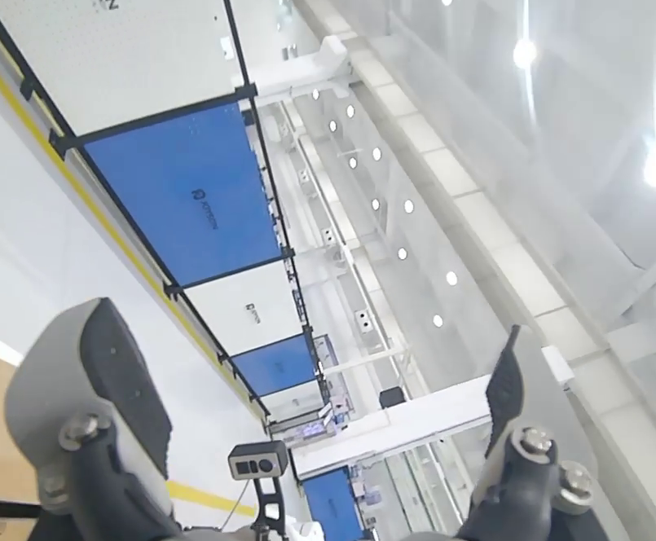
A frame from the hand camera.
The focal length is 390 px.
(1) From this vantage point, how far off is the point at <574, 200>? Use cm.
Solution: About 473.4 cm.
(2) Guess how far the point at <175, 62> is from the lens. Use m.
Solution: Approximately 2.074 m.
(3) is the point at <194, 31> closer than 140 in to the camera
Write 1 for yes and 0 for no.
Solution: 1
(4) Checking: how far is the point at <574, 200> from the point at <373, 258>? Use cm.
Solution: Around 356.1 cm, point to point.
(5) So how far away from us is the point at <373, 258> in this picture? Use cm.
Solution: Depth: 758.3 cm.
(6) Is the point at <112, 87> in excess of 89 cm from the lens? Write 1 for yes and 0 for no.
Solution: 1
